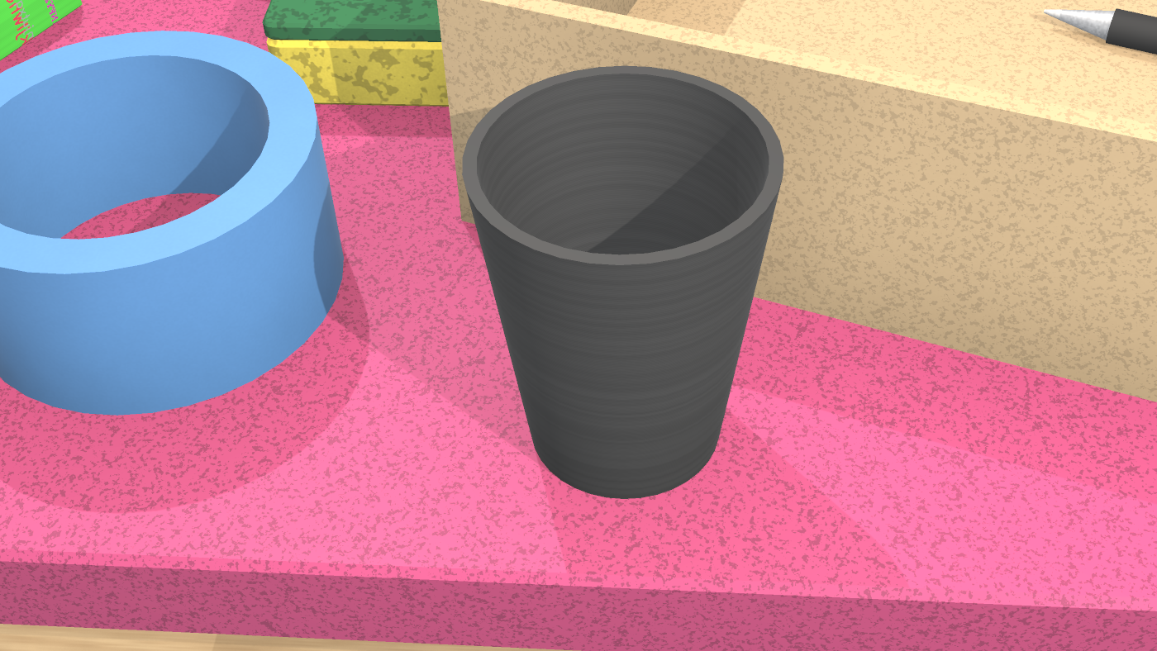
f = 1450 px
Are the camera and the point at <202, 296> separated by more than 10 centimetres?
=> Yes
What distance is the point at <701, 524> from the camera at? Reply in plain English.
=> I'd estimate 33.5 centimetres.
Camera-to-cup at <633, 320> range? Reply in plain English.
=> It's 29.0 centimetres away.
Tell me which of the point at <1135, 633> and the point at <1148, 117> is more distant from the lens. Reply in plain English.
=> Looks like the point at <1148, 117>.
